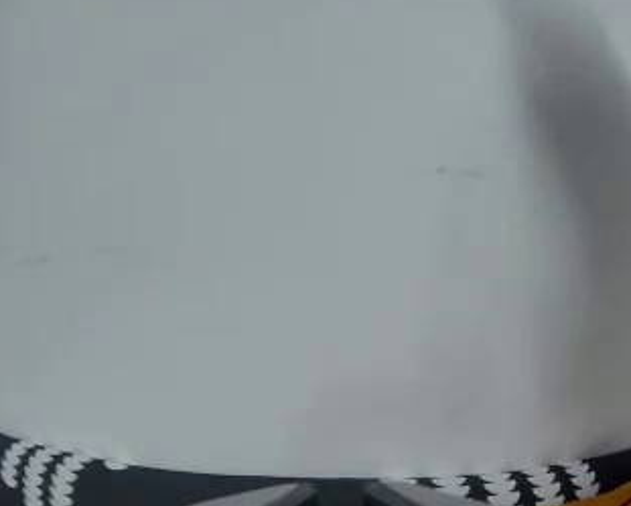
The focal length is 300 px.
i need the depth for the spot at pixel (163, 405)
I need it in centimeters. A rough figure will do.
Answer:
Approx. 32 centimeters.
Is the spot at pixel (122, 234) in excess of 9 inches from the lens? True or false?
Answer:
True.
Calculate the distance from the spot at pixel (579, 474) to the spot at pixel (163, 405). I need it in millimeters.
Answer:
Approx. 575 millimeters.
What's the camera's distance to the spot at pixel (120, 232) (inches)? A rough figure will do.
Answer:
Approx. 13 inches.
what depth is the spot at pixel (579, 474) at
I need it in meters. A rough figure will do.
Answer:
Approx. 0.27 meters.
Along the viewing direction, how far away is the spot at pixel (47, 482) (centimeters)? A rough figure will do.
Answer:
Approx. 26 centimeters.
